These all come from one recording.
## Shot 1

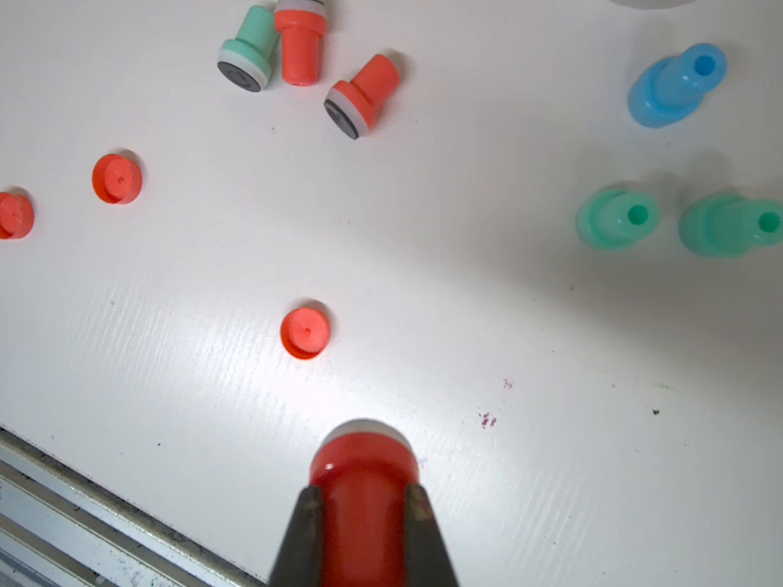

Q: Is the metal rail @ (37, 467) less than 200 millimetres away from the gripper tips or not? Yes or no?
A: No.
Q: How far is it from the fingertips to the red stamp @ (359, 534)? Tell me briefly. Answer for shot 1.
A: About 17 millimetres.
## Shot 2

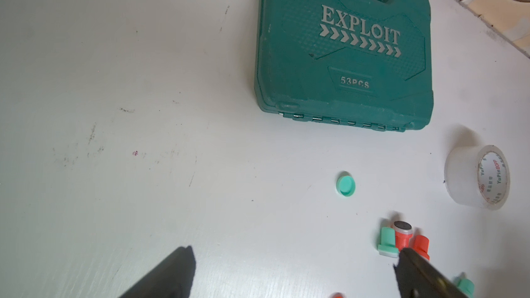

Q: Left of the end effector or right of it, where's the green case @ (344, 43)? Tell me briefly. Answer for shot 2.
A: Hmm, right.
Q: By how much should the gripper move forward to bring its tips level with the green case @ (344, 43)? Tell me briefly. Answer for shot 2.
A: Close to 207 millimetres.
